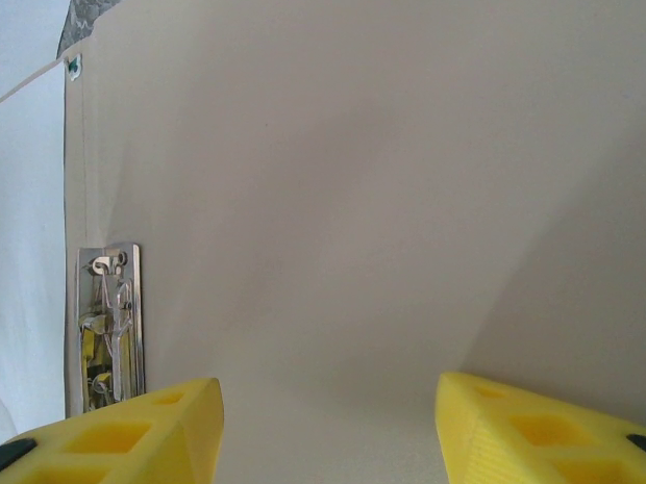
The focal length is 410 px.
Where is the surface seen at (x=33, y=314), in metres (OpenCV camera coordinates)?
(-0.170, 0.043, 0.238)

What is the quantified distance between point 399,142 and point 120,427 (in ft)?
0.290

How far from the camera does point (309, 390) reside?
12.1 cm

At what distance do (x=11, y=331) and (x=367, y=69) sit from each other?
0.275 m

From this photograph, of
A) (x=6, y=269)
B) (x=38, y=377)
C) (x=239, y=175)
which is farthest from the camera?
(x=6, y=269)

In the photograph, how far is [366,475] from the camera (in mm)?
110

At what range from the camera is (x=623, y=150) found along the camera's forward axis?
7.8cm

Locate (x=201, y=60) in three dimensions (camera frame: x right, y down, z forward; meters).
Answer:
(-0.046, -0.069, 0.155)

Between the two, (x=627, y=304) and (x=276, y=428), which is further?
(x=276, y=428)

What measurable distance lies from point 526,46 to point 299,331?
0.095 m

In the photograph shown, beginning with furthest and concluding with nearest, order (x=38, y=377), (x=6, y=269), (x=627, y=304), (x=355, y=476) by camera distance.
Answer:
1. (x=6, y=269)
2. (x=38, y=377)
3. (x=355, y=476)
4. (x=627, y=304)

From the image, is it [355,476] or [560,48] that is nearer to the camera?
[560,48]

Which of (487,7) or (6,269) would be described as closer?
(487,7)

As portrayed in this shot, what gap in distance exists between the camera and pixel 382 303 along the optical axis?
10.8 cm

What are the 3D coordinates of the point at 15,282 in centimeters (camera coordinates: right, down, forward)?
(-19.4, 2.6, 25.5)

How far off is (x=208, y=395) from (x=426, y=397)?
0.052 m

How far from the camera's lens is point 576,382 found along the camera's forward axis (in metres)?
0.082

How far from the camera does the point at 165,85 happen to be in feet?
0.551

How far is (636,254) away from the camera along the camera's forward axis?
0.077 metres

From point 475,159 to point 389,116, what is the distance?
2.7 cm

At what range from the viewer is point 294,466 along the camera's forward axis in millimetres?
124

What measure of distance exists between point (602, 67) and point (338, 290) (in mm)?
80

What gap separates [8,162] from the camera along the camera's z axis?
268 mm
